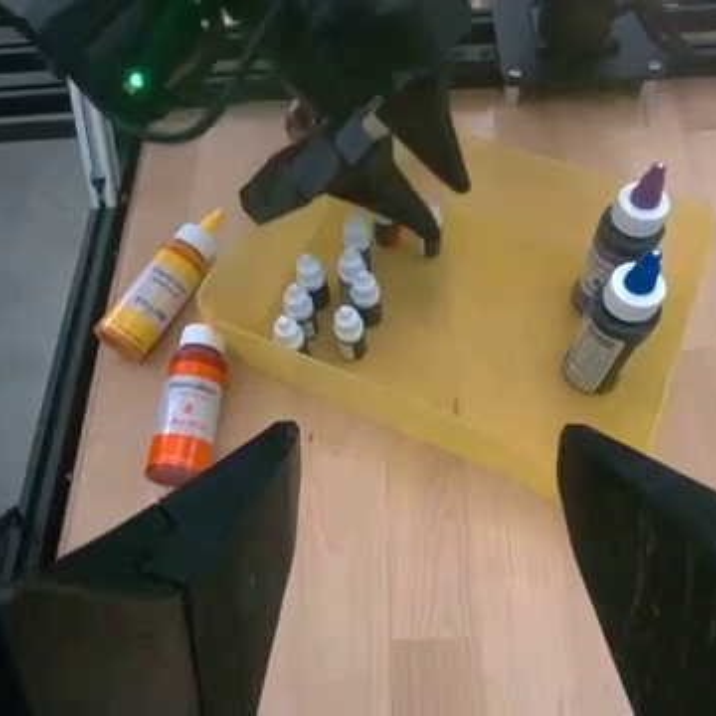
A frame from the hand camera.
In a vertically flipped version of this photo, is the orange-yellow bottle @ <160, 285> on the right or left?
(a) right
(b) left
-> (b)
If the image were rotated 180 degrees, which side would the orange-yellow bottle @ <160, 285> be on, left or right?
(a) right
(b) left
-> (a)
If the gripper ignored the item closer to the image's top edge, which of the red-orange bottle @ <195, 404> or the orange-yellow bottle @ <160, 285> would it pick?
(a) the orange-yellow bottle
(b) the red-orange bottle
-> (b)
